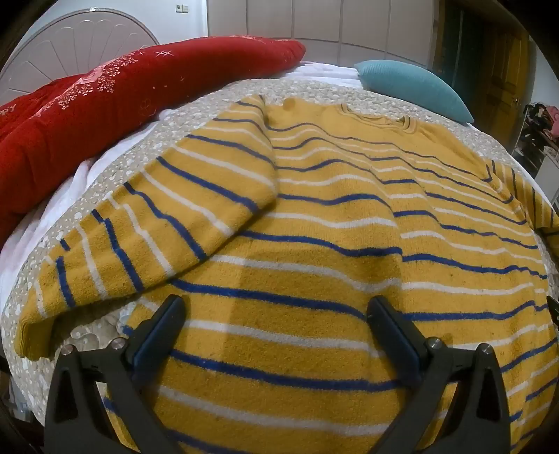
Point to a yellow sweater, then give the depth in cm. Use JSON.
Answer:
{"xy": [332, 224], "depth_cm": 13.6}

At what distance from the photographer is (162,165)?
0.170 meters

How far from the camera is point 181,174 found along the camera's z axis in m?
0.160

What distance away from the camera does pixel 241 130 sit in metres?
0.182

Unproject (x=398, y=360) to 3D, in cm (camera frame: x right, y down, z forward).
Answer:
(5.2, 5.4, 6.9)

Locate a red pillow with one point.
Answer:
(87,115)

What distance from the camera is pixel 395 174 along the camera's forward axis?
177mm

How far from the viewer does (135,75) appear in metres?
0.231

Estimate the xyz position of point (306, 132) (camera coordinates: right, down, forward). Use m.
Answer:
(0.032, -0.110, 0.216)

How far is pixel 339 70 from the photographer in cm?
80.3

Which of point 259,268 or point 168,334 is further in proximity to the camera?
point 259,268

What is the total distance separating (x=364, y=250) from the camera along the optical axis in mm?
122

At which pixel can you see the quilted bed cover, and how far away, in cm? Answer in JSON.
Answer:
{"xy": [115, 168], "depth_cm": 20.4}

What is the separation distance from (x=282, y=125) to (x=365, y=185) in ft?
0.483

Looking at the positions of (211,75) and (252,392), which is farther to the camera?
(211,75)

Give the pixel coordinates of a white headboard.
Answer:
(70, 45)

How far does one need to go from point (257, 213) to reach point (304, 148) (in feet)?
0.325

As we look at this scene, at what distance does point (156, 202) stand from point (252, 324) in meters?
0.113

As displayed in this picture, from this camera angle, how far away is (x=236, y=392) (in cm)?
7.4

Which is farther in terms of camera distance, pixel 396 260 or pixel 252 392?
pixel 396 260

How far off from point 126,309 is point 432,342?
156 millimetres
